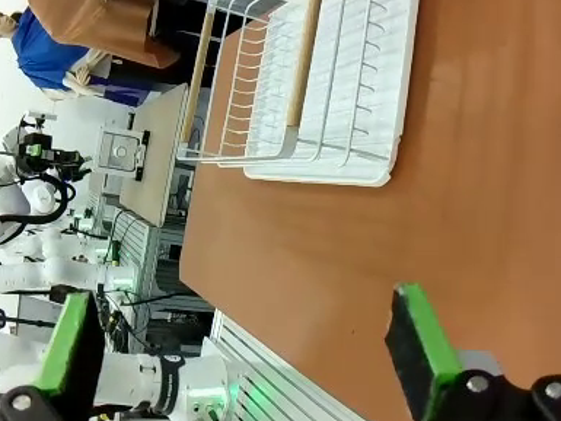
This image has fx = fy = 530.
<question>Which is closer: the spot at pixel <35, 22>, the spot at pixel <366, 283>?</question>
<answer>The spot at pixel <366, 283></answer>
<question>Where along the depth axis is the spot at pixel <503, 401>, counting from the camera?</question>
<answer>Roughly 10 cm</answer>
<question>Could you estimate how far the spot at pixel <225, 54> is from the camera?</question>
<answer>Roughly 123 cm</answer>
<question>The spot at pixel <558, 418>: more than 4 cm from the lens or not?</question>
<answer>Yes</answer>
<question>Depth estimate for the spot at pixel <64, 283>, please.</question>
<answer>Roughly 206 cm</answer>
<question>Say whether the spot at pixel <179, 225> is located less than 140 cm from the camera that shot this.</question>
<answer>No</answer>
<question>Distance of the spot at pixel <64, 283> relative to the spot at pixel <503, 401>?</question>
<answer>Roughly 219 cm</answer>
